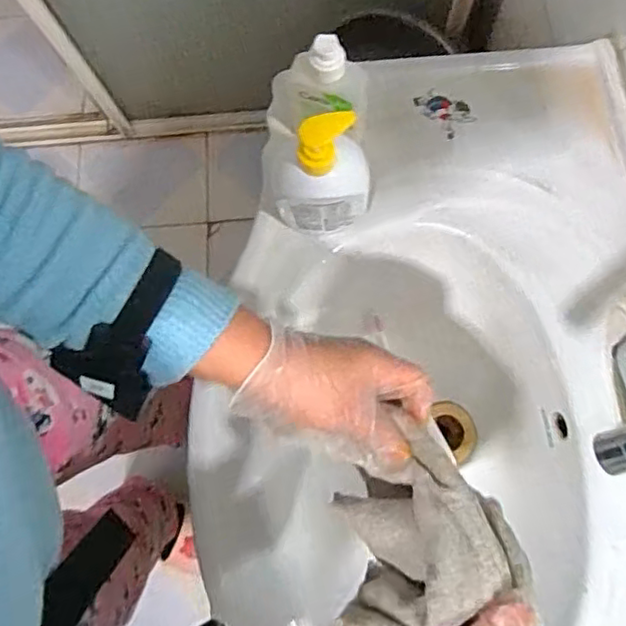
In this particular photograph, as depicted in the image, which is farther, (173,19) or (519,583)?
(173,19)

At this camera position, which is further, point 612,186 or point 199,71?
point 199,71

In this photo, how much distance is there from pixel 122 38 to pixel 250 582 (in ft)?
3.268

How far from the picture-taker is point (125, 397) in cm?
44.2

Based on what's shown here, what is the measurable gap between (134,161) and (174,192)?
0.447 ft

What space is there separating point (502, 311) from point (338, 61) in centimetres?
31.2

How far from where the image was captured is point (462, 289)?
67.5cm

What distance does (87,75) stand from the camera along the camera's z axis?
50.48 inches

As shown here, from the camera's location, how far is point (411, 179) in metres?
0.644

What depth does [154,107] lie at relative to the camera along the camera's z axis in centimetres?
139.8

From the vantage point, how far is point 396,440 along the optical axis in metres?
0.443

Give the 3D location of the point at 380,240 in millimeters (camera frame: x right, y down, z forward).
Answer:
(69, -78, 640)

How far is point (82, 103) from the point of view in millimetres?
1498

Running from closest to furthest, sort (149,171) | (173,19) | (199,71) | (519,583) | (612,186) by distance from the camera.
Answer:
(519,583)
(612,186)
(173,19)
(199,71)
(149,171)

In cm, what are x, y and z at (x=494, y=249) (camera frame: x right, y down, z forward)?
(18.2, -6.7, 62.6)

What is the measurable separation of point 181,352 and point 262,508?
254 millimetres

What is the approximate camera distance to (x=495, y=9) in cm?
94.6

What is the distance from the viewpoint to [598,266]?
2.030 feet

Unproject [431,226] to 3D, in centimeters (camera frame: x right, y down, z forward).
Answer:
(12.1, -9.2, 63.6)

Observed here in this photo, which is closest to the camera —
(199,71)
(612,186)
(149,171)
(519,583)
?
(519,583)

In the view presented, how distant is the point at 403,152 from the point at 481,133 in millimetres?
88

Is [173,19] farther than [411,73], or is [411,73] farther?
[173,19]

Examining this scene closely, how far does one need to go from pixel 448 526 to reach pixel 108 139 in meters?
1.366
